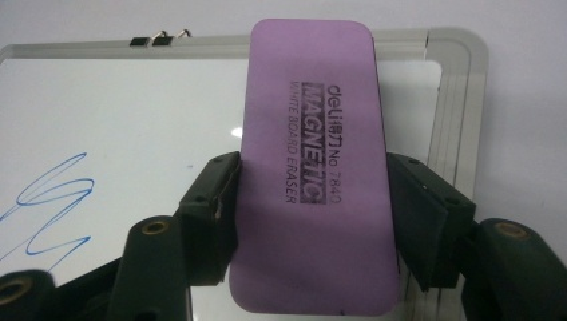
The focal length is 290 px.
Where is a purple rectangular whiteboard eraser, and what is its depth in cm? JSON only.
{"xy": [313, 265], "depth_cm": 8.1}
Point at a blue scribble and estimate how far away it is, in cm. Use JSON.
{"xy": [38, 194], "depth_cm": 20.5}
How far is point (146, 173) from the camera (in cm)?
17.5
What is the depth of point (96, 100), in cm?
22.0
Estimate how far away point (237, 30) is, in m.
0.207
